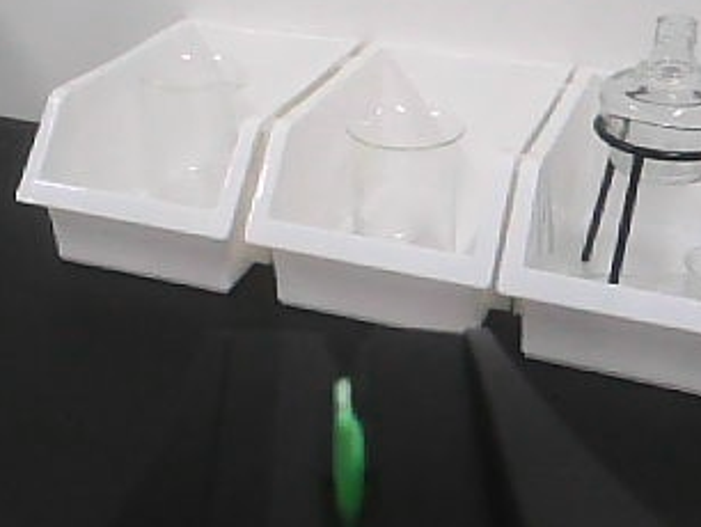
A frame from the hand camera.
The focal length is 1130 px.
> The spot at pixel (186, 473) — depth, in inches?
3.7 in
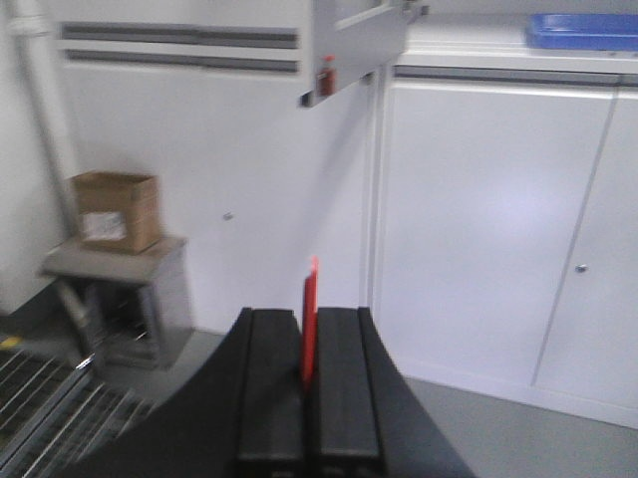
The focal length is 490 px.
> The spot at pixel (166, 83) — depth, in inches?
47.7 in
